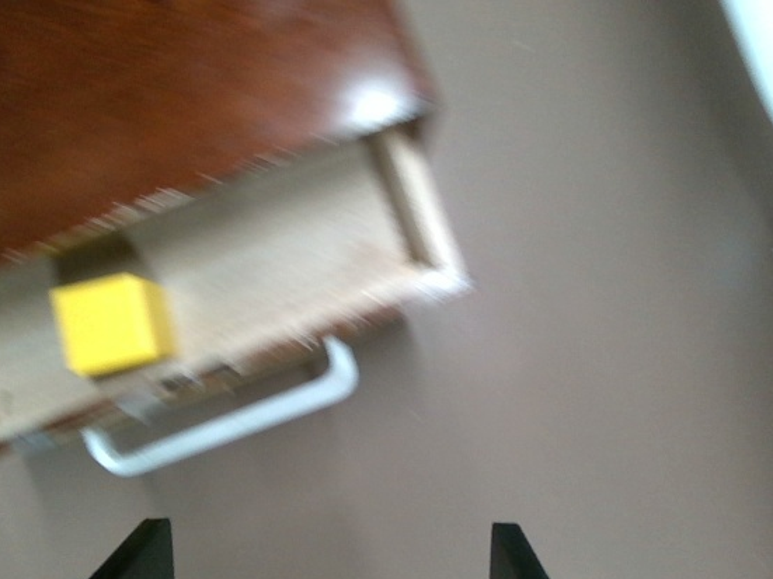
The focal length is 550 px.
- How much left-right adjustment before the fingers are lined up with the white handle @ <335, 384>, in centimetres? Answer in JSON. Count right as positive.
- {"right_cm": -1.1}
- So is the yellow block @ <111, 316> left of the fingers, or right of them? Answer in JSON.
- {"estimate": "left"}
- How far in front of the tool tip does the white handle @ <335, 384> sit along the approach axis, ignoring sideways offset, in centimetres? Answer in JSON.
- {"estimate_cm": 18.3}
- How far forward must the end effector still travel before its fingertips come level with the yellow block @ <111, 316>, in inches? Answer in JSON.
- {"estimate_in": 6.5}
